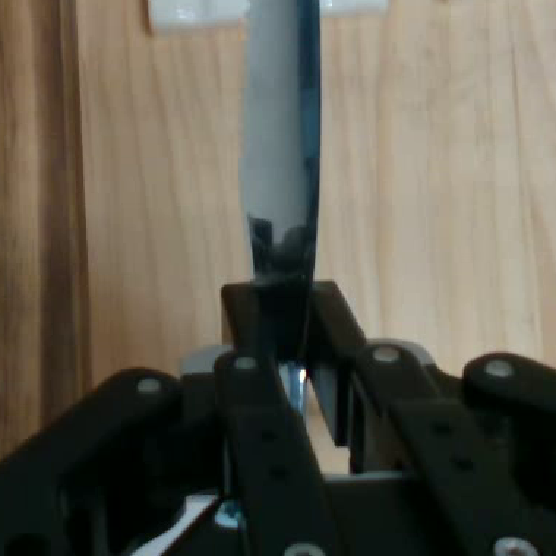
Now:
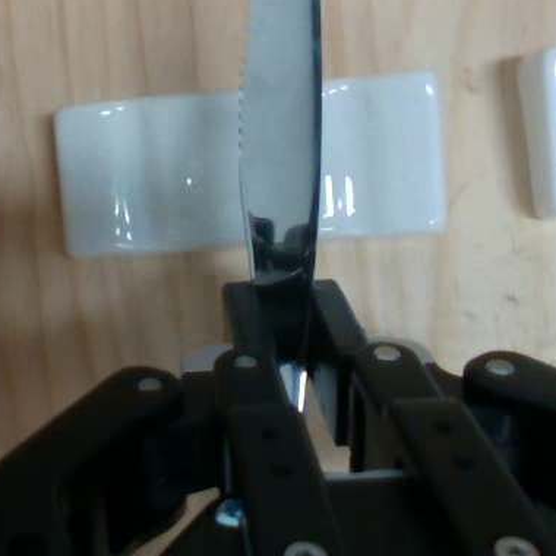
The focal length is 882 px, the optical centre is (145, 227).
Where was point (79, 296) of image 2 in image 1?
[154, 57]
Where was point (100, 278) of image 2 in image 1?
[167, 46]
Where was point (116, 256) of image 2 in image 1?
[181, 30]
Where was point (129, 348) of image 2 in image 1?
[185, 89]
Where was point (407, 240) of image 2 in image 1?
[365, 17]
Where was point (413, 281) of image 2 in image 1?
[367, 43]
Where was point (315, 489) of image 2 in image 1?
on the gripper
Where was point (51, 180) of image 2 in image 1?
out of view
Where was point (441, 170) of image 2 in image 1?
out of view
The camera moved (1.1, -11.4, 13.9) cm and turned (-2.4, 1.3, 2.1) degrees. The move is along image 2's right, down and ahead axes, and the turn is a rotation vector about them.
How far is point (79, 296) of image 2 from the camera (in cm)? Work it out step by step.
Same point in image 1: (154, 57)
Lens distortion: small
Corrected for the turn = (154, 57) rotated by (2.4, -1.3, -2.1) degrees = (127, 18)
Disparity in y = 18 - 296 = -278 px
Pixels from centre = 18 - 227 = -209 px
Depth = (focal length * move down - pixels from centre * move ahead) / disparity = (882 * (-11.4) - (-209) * 13.9) / (-278) = (-10054.8 - (-2905.1)) / (-278) = -7149.7 / (-278) = 25.7 cm
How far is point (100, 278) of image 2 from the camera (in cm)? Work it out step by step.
Same point in image 1: (167, 46)
Lens distortion: small
Corrected for the turn = (167, 46) rotated by (2.4, -1.3, -2.1) degrees = (140, 7)
Disparity in y = 7 - 278 = -271 px
Pixels from centre = 7 - 227 = -220 px
Depth = (focal length * move down - pixels from centre * move ahead) / disparity = (882 * (-11.4) - (-220) * 13.9) / (-271) = (-10054.8 - (-3058)) / (-271) = -6996.8 / (-271) = 25.8 cm
